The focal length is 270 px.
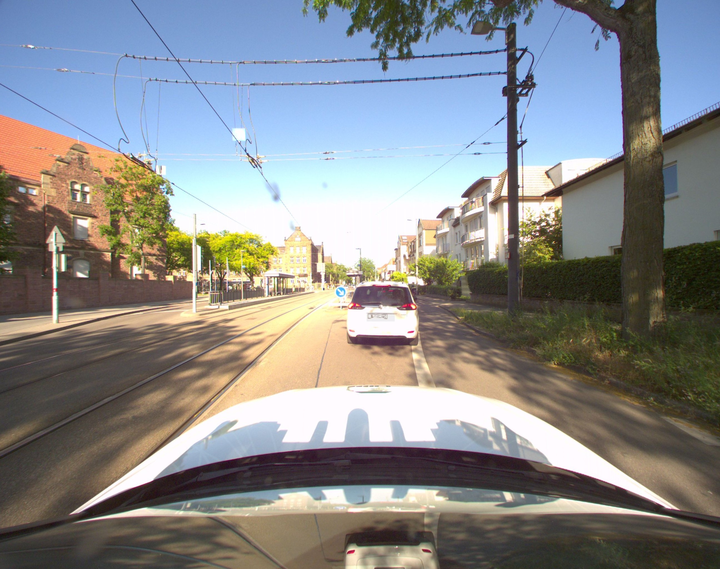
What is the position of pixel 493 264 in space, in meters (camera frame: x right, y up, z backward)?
(8.93, 1.26, -18.78)

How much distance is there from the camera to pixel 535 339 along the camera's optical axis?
597 centimetres

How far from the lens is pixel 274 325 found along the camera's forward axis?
1045 cm

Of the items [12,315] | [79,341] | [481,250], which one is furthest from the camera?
[481,250]

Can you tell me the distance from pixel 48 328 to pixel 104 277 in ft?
43.4

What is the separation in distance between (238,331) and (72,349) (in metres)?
3.95

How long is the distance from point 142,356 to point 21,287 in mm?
16576

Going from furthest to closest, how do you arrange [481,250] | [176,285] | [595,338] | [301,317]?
[176,285]
[481,250]
[301,317]
[595,338]

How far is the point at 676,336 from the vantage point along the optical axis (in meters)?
4.34

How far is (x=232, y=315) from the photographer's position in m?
14.7

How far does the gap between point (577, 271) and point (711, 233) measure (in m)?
5.21

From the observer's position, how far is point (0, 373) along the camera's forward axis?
5.15 meters

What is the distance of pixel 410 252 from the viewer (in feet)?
209

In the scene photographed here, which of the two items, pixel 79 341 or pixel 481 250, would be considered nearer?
pixel 79 341

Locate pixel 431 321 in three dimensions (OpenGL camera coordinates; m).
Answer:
(2.80, -1.60, -11.39)

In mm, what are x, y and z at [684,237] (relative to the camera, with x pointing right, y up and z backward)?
(12737, 1799, -10735)

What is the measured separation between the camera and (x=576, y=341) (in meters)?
4.97

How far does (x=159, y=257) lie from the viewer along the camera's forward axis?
1496 inches

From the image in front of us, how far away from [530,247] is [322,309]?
47.7 ft

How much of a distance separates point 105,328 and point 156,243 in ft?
88.6

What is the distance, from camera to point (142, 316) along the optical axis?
48.2ft

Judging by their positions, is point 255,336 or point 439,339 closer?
point 439,339
